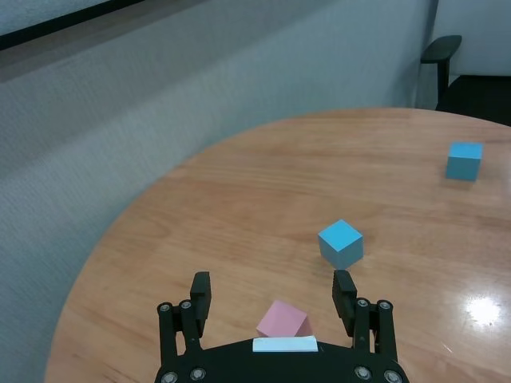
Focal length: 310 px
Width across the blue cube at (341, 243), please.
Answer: 0.042 meters.
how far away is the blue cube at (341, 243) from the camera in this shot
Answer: 0.287 meters.
